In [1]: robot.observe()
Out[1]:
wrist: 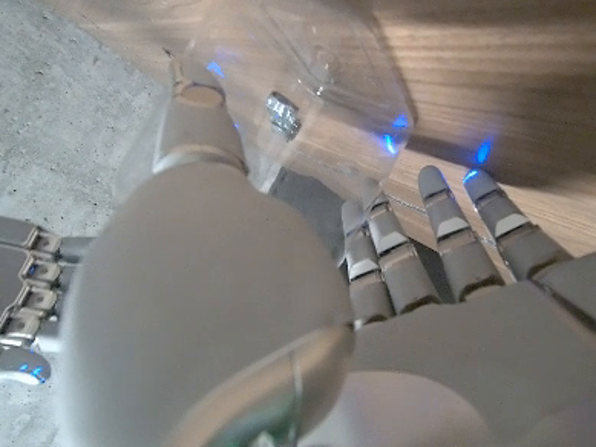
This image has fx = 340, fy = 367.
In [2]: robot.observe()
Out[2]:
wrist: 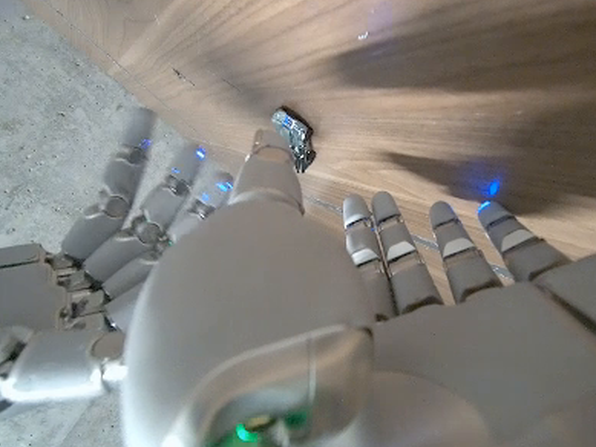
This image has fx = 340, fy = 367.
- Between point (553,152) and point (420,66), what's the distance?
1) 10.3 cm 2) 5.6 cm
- 2) 5.6 cm
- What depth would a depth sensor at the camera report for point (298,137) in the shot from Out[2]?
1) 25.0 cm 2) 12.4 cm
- 1) 25.0 cm
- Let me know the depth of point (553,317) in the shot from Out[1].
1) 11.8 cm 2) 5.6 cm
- 2) 5.6 cm
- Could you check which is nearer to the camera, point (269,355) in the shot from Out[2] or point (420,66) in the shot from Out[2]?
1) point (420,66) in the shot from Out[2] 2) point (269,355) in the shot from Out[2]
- 2) point (269,355) in the shot from Out[2]
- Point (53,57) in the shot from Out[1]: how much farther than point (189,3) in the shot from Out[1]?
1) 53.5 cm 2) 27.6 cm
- 1) 53.5 cm
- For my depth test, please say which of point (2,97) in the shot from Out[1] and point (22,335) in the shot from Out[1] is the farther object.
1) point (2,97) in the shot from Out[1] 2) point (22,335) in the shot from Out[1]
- 1) point (2,97) in the shot from Out[1]
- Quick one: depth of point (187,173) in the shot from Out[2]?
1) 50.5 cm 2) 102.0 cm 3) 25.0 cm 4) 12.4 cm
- 3) 25.0 cm
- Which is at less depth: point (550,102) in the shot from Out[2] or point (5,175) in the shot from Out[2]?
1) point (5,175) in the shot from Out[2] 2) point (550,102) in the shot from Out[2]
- 2) point (550,102) in the shot from Out[2]
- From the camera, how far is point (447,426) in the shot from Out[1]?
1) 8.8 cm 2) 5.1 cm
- 2) 5.1 cm
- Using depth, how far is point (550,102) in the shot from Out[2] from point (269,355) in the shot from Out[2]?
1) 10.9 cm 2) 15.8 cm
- 1) 10.9 cm
